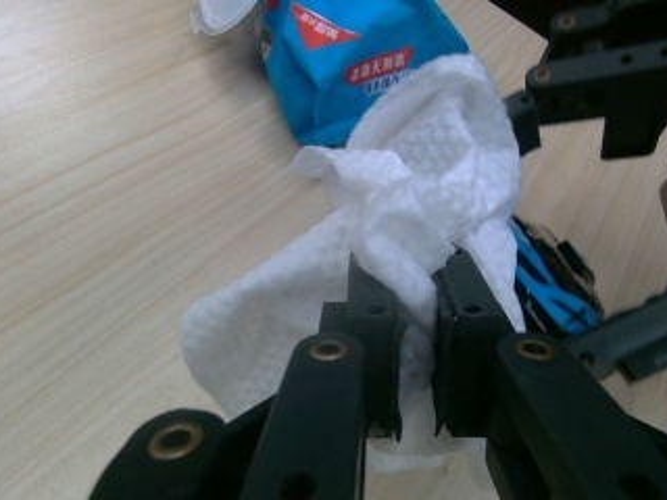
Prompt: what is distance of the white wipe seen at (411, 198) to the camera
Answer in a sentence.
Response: Relative to the camera, the white wipe seen at (411, 198) sits at a depth of 8.4 cm.

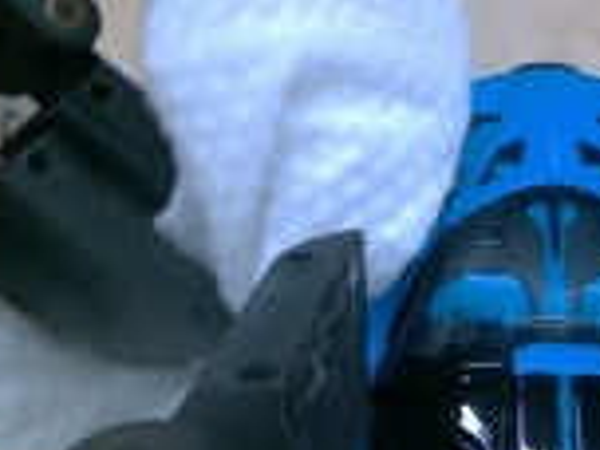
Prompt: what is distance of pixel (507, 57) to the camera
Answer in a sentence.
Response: Relative to the camera, pixel (507, 57) sits at a depth of 16.5 cm.

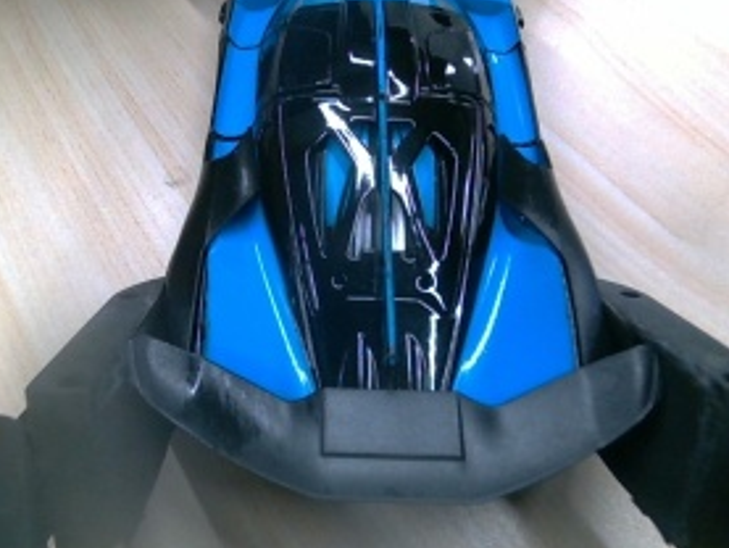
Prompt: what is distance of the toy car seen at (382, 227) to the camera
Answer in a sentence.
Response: Relative to the camera, the toy car seen at (382, 227) sits at a depth of 8.9 cm.

